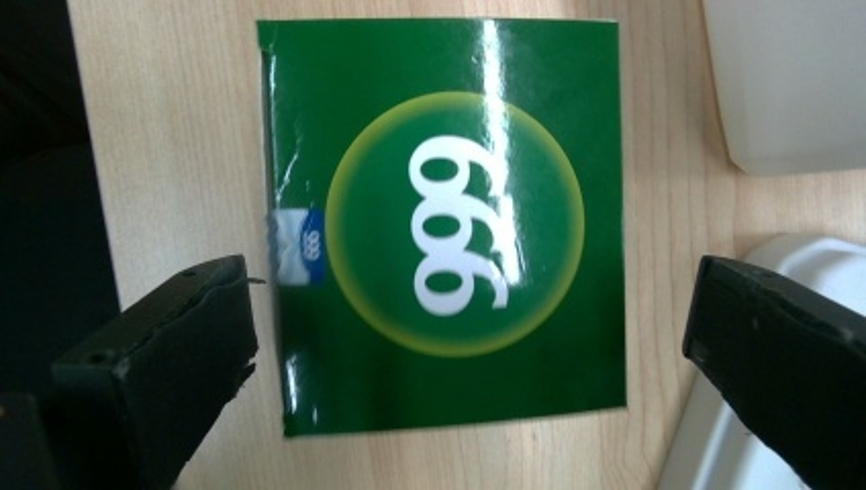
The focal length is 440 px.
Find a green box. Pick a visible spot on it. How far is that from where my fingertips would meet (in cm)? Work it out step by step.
Where the fingertips would meet: at (466, 278), depth ≈ 11.2 cm
Green box: at (444, 137), depth ≈ 9.0 cm
Forward = object depth - fingertip depth = 9.0 - 11.2 = -2.2 cm
Right of the fingertips ≈ -0.6 cm
Down from the fingertips ≈ -3.0 cm
Total distance = √(forward² + right² + down²) = √((-2.2)² + (-0.6)² + (-3.0)²) = 3.8 cm
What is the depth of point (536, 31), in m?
0.092
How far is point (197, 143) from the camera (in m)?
0.158
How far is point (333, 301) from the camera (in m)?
0.090
